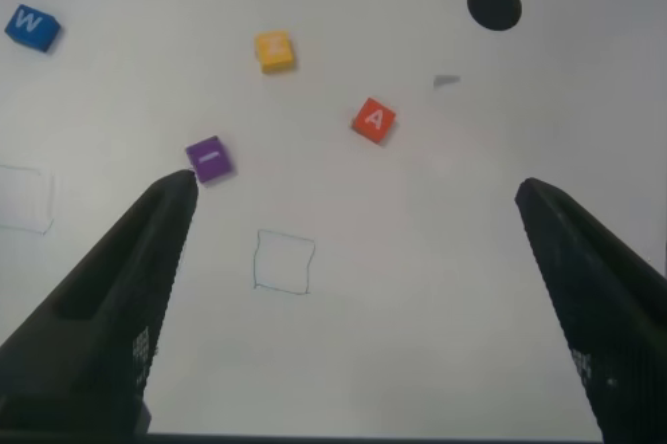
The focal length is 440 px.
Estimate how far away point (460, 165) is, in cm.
41.0
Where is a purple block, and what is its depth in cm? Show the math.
Pixel: (208, 154)
Edge pixels: (202, 141), (216, 177)
Size in pixels = √((216 - 202)² + (177 - 141)²) = 39 px
True size ≈ 3.3 cm
Depth = focal length · true size / size in pixels = 440 · 3.3 / 39 = 37.2 cm
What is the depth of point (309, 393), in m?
0.36
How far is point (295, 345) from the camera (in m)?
0.36
